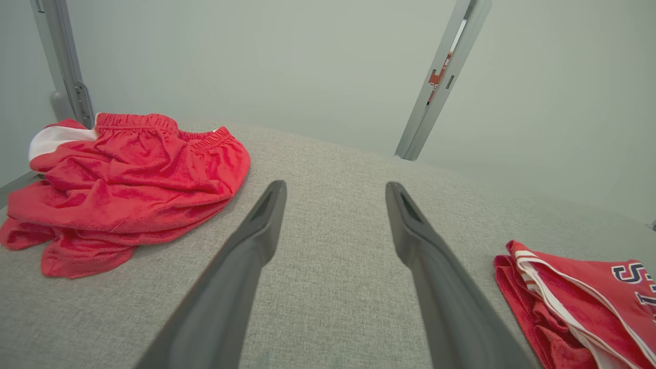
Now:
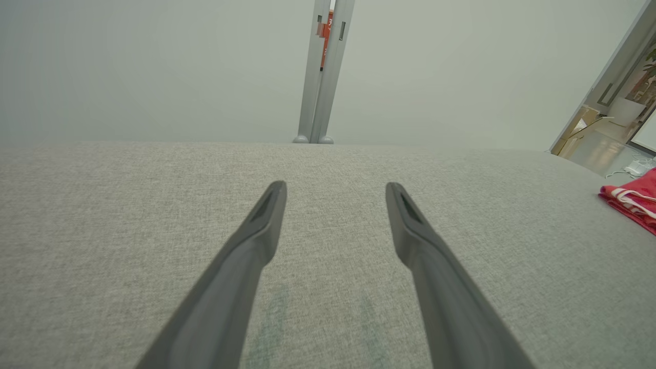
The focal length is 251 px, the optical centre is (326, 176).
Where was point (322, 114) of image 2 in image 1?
[417, 142]
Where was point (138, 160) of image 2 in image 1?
[320, 148]
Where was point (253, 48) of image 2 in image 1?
[378, 87]
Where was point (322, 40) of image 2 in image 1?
[432, 86]
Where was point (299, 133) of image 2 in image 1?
[395, 153]
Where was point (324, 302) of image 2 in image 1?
hidden
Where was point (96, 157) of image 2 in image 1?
[300, 142]
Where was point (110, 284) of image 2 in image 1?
[328, 196]
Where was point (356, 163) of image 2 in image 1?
[444, 179]
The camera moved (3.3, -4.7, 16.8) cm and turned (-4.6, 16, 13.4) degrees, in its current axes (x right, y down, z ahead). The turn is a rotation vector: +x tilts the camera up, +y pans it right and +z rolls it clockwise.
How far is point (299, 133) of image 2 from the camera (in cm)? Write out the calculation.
Match in image 1: (395, 153)
Lens distortion: small
Corrected for the turn = (395, 153) rotated by (4.6, -16, -13.4) degrees = (315, 127)
Shift in x = 315 - 299 = 16 px
Pixels from centre = 315 - 326 = -11 px
Depth = (focal length * move right - pixels from centre * move ahead) / shift = (251 * 3.3 - (-11) * 16.8) / 16 = (828.3 - (-184.8)) / 16 = 1013.1 / 16 = 63.3 cm
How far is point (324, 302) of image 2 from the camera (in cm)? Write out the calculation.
Match in image 1: hidden, so can't triangulate
Depth by eye ~ 13.7 cm
